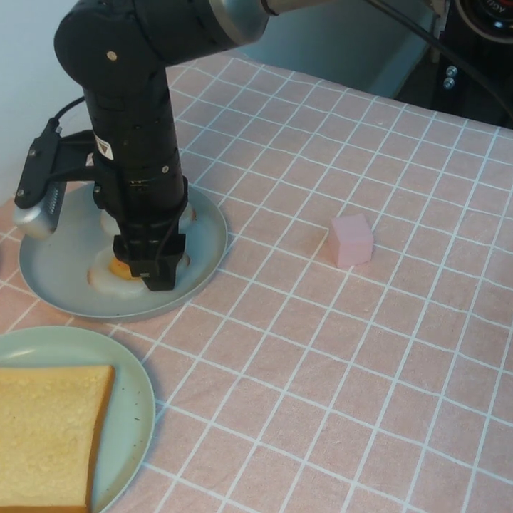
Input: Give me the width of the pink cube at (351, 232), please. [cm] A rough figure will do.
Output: About 4 cm
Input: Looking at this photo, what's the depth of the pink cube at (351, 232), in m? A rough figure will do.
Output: About 0.64 m
